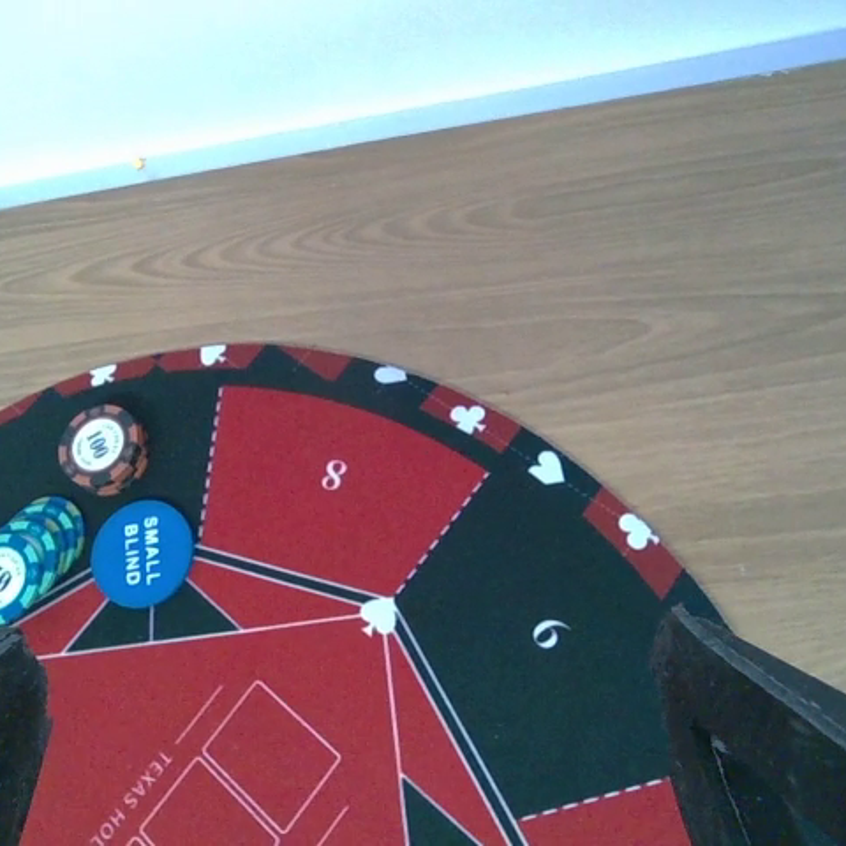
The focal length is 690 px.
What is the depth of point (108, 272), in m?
0.383
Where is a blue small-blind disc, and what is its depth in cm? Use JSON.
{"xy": [141, 554], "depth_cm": 30.9}
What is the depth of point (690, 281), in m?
0.315
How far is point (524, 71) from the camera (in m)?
0.391
